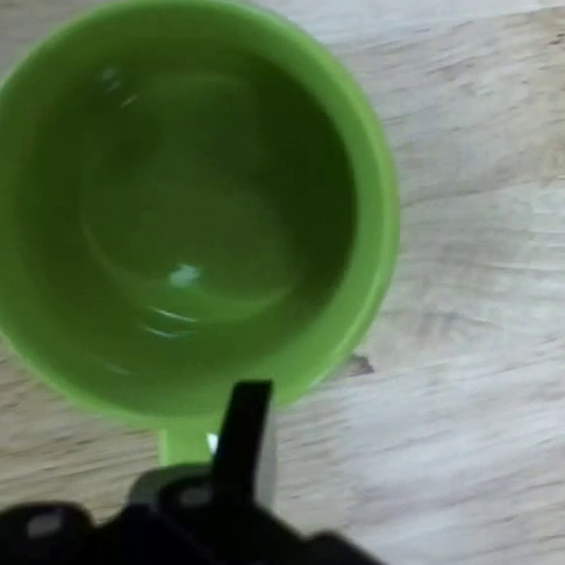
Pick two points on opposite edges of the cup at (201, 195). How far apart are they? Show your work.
Real size ≈ 8.5 cm
Edges: (5, 338), (355, 84)
Size in the image = sqrt((355 - 5)^2 + (338 - 84)^2) = 432 px
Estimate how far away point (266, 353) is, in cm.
21.2
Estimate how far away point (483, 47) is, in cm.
26.2
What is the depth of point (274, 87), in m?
0.244
